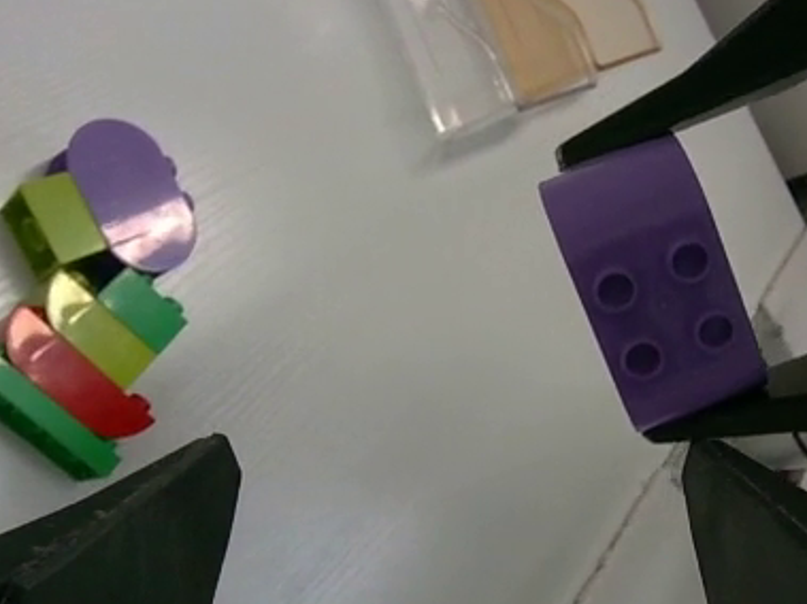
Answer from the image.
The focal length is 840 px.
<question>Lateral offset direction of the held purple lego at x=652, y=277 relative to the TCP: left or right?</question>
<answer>It's right for the held purple lego at x=652, y=277.</answer>
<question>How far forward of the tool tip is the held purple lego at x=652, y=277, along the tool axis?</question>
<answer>Roughly 1.6 in ahead of the tips.</answer>
